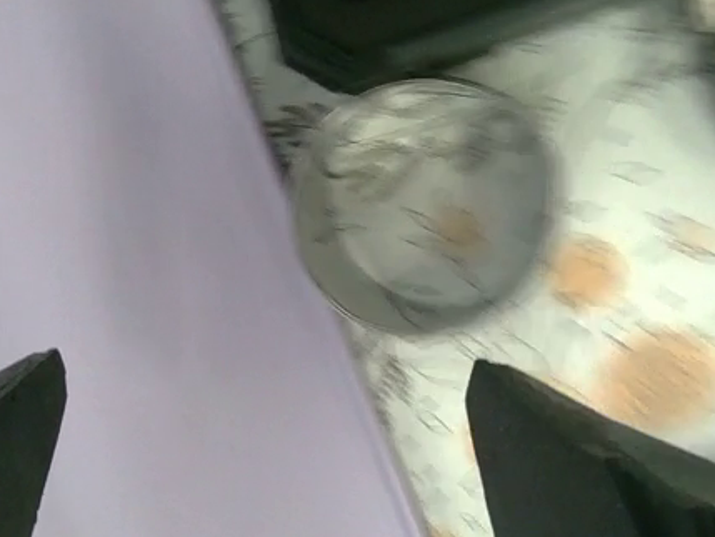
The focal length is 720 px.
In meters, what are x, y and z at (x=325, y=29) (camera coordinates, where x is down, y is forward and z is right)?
(-0.056, 0.169, -0.008)

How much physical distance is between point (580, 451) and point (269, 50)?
0.167m

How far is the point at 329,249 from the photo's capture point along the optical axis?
233mm

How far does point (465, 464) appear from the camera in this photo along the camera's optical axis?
23.8 cm

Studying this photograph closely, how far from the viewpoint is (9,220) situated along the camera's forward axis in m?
0.256

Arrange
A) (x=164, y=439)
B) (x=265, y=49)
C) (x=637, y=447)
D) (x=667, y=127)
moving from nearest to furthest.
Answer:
(x=637, y=447)
(x=667, y=127)
(x=265, y=49)
(x=164, y=439)

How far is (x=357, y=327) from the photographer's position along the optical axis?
0.777 feet

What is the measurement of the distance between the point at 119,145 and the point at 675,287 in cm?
18.0

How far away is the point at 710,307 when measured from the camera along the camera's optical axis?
211mm

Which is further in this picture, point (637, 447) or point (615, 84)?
point (615, 84)

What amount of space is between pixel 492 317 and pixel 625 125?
66 mm

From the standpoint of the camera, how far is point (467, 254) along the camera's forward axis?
8.80 inches

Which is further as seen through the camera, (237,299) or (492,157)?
(237,299)

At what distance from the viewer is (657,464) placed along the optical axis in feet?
0.304

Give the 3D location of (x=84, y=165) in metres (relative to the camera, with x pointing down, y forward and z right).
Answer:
(-0.036, 0.245, -0.097)

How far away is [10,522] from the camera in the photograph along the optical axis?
0.113 meters

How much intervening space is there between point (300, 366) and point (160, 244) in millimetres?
64
